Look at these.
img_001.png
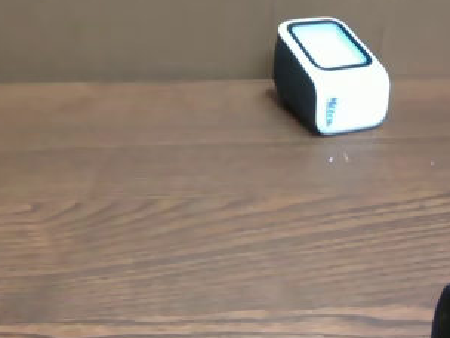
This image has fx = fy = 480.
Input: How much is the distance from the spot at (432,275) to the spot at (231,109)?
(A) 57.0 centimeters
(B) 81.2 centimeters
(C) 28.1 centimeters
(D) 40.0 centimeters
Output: (C) 28.1 centimeters
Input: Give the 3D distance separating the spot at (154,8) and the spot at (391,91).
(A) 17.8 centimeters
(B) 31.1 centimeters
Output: (B) 31.1 centimeters
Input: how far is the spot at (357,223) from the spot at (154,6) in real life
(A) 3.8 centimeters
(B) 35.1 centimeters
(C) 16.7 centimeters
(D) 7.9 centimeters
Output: (B) 35.1 centimeters
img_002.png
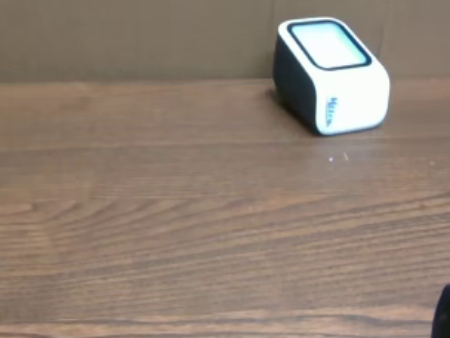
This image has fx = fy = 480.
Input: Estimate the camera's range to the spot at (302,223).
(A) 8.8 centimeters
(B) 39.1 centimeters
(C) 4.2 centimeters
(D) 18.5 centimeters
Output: (B) 39.1 centimeters
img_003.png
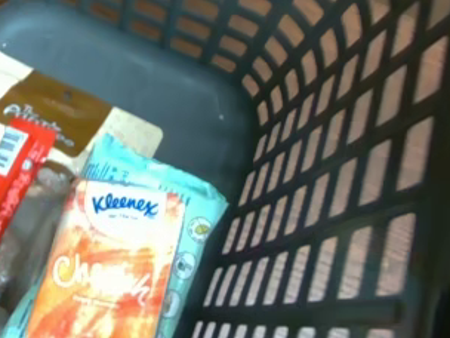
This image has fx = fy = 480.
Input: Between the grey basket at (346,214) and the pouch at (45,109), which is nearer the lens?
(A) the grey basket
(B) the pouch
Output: (A) the grey basket
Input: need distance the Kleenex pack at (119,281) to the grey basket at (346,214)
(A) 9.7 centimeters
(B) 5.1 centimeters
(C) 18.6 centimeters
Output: (A) 9.7 centimeters
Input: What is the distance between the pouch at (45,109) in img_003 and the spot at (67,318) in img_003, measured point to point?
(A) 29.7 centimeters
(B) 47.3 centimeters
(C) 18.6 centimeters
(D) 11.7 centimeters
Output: (C) 18.6 centimeters
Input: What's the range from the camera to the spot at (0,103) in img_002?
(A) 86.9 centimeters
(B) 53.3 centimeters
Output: (B) 53.3 centimeters
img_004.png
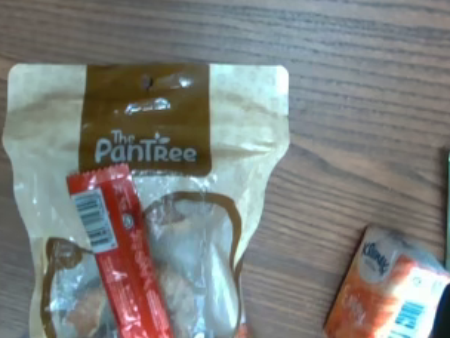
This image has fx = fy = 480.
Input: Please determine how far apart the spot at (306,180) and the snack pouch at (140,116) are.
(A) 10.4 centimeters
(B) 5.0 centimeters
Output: (A) 10.4 centimeters
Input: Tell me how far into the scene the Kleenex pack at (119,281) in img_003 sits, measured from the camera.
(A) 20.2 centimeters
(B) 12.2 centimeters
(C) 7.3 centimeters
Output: (A) 20.2 centimeters
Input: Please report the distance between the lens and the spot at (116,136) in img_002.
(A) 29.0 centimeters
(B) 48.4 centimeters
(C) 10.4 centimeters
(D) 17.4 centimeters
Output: (B) 48.4 centimeters
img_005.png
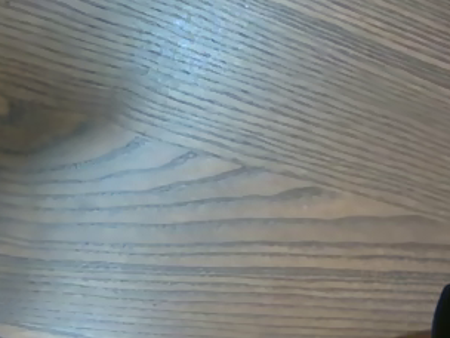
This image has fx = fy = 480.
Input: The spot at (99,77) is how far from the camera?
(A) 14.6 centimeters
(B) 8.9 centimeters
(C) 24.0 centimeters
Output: (C) 24.0 centimeters
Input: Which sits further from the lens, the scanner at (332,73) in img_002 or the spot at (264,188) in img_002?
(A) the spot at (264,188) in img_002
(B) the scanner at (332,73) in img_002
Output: (B) the scanner at (332,73) in img_002
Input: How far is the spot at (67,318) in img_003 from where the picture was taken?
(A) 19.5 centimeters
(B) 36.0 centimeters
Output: (A) 19.5 centimeters
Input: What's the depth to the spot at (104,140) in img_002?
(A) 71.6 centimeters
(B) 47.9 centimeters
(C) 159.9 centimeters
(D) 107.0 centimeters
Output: (B) 47.9 centimeters
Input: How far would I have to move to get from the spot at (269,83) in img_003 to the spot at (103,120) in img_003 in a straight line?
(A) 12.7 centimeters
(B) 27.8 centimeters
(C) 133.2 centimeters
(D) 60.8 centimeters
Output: (A) 12.7 centimeters
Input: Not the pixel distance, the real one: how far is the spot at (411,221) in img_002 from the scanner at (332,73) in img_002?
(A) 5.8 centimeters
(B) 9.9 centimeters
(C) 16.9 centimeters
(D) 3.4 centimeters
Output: (C) 16.9 centimeters
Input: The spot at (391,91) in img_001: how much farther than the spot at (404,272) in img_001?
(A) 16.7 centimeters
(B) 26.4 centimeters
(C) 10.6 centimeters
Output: (B) 26.4 centimeters
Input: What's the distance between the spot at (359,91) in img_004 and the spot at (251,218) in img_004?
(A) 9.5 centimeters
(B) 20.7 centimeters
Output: (A) 9.5 centimeters
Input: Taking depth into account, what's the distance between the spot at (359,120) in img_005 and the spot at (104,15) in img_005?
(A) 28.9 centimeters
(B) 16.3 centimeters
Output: (B) 16.3 centimeters
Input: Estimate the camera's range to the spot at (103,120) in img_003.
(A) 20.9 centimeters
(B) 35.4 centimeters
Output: (B) 35.4 centimeters
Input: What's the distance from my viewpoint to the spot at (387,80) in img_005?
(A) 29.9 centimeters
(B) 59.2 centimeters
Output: (A) 29.9 centimeters
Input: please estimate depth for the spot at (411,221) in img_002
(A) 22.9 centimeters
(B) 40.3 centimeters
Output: (B) 40.3 centimeters
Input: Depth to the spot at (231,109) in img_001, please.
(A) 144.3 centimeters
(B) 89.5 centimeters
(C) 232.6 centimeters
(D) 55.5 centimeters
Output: (D) 55.5 centimeters
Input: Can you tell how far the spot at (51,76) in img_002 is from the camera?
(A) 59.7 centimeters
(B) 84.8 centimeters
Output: (A) 59.7 centimeters
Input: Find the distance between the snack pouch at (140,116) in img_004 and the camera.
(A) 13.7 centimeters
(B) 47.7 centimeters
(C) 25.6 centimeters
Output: (C) 25.6 centimeters
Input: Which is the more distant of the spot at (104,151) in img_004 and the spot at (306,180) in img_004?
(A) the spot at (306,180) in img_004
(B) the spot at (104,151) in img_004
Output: (A) the spot at (306,180) in img_004
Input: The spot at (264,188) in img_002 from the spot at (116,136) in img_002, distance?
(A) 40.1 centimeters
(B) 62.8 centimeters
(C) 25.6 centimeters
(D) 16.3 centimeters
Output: (D) 16.3 centimeters
